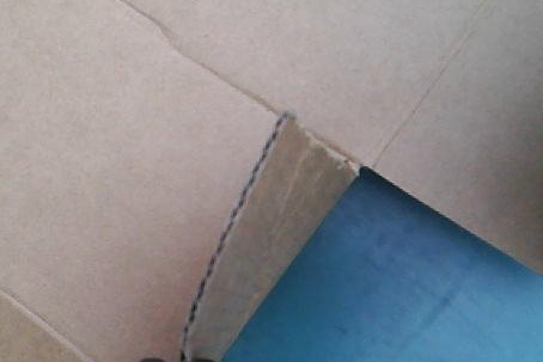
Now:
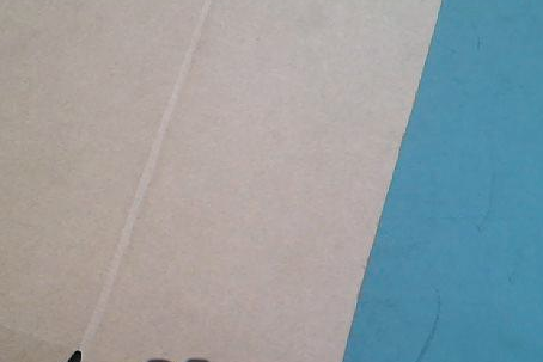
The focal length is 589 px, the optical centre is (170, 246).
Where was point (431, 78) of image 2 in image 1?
out of view
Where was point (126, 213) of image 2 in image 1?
out of view
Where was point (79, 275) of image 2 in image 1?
out of view
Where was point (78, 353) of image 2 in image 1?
out of view
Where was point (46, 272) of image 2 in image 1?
out of view
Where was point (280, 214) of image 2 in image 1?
out of view
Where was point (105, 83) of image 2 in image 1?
out of view
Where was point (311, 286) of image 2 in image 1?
out of view
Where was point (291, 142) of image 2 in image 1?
out of view
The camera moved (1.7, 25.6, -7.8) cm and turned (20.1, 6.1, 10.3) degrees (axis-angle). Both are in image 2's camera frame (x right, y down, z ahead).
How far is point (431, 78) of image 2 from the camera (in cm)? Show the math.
In image 1: out of view, so can't triangulate
Estimated depth ≈ 25.5 cm
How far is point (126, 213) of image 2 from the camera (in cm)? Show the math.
In image 1: out of view, so can't triangulate
Estimated depth ≈ 25.1 cm
